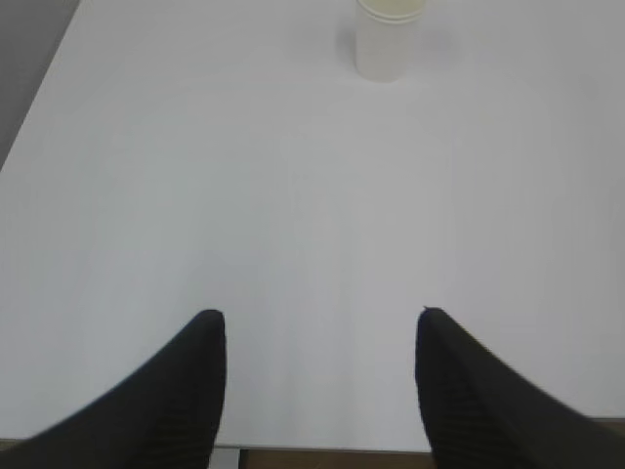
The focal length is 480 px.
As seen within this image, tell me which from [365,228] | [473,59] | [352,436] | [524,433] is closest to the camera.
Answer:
[524,433]

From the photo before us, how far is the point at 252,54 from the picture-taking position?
525mm

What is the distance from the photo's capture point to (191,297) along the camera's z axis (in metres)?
0.38

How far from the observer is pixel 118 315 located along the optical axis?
37.0cm

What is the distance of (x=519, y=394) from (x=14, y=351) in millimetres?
380

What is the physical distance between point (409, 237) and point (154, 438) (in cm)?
34.7

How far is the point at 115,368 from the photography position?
34.9 cm

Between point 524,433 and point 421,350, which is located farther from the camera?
point 421,350

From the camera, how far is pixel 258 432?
1.067 feet

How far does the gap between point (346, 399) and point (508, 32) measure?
43.1 centimetres

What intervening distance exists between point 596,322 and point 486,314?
3.14 inches

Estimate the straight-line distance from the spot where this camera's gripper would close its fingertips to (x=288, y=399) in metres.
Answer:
0.24

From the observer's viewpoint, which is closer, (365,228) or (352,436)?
(352,436)

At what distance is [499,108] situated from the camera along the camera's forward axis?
1.568ft

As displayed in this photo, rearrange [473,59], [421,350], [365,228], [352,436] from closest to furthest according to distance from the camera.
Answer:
1. [421,350]
2. [352,436]
3. [365,228]
4. [473,59]

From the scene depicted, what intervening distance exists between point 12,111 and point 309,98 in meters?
0.39

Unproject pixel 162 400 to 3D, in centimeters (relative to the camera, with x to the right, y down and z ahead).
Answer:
(-2.4, 3.0, 7.9)

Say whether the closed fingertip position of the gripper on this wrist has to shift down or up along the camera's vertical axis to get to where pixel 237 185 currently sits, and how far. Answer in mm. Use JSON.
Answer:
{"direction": "up", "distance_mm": 62}

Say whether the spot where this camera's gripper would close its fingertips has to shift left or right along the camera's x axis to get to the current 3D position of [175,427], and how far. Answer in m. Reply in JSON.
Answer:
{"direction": "left", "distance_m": 0.026}

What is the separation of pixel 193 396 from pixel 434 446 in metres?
0.05

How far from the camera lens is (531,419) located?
0.07m

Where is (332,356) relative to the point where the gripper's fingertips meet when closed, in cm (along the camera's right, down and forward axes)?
(1.2, 6.9, 23.2)

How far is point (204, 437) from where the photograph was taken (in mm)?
101

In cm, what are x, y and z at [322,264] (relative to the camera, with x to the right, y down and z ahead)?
(0.8, 3.7, 39.1)

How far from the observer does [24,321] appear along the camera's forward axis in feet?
1.21

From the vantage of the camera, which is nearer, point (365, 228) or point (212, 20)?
point (365, 228)

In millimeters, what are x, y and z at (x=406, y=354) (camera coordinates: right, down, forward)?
(69, 99, 352)
